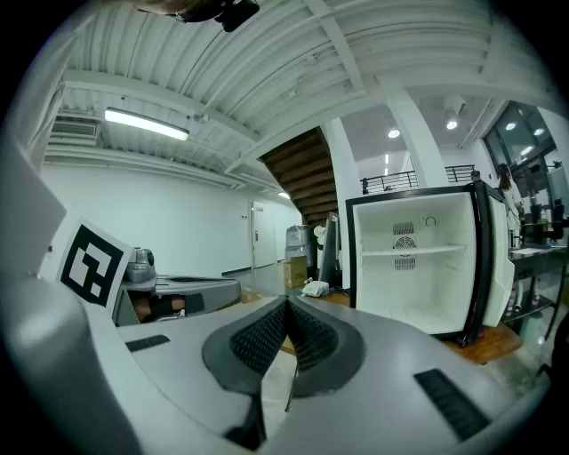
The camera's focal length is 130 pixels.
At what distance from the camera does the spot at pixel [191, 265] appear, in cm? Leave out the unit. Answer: 282.4
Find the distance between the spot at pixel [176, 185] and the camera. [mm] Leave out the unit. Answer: 2648
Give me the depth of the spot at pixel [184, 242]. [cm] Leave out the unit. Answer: 275.1
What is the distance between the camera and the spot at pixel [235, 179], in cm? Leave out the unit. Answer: 343.7
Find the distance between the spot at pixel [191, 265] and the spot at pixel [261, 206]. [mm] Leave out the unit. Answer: 2873
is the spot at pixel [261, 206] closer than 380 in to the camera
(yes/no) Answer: Yes.
